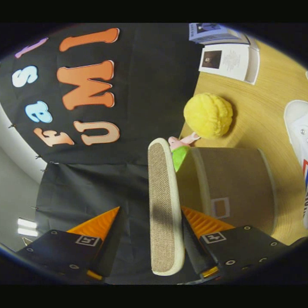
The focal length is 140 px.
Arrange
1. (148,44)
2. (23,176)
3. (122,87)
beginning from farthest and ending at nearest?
(23,176), (122,87), (148,44)

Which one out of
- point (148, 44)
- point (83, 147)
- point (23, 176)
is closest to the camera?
point (148, 44)

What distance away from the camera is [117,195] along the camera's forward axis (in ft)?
3.446

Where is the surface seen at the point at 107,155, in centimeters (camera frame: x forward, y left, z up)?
(97.5, 35.1, -1.2)

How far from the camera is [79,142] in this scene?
821 millimetres

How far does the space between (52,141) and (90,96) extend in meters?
0.524

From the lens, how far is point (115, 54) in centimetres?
41.5

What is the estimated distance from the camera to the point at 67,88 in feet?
1.614

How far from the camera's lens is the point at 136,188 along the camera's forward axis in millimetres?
1136

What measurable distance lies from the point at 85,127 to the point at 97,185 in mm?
534

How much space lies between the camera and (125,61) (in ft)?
1.485

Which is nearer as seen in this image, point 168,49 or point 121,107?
point 168,49

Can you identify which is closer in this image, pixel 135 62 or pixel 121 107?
pixel 135 62

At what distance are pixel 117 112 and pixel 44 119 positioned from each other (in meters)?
0.477

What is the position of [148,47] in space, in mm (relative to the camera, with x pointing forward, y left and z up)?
(400, -3, 419)

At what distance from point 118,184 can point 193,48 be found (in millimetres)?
1094

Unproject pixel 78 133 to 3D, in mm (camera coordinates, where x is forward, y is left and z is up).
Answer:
(751, 479, 134)

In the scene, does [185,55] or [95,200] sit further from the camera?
[95,200]

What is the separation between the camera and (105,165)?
1.129 metres

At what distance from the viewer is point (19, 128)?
587mm

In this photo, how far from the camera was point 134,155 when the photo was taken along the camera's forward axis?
3.328ft

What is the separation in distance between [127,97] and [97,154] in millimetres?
534

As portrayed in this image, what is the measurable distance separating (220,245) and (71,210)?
1104 millimetres
